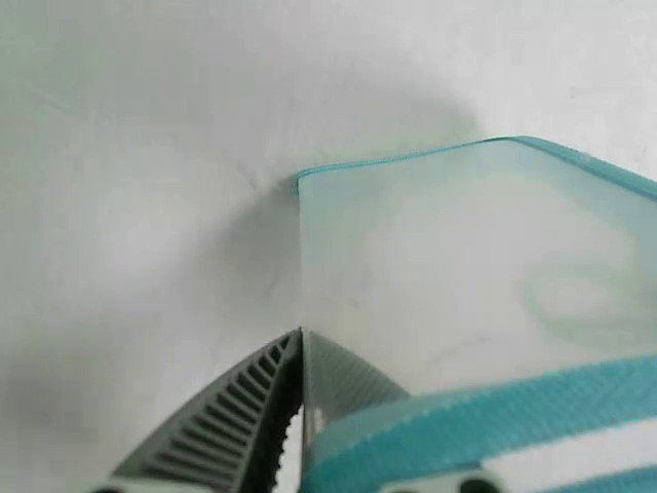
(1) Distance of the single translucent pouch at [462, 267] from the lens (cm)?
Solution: approximately 20.2 cm
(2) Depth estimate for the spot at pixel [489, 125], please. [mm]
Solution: approximately 281 mm
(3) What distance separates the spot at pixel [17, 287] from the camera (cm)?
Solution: approximately 26.8 cm
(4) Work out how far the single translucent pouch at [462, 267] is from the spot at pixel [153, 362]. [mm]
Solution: approximately 184 mm
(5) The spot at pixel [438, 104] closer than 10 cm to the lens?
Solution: no
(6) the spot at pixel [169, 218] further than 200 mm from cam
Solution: yes
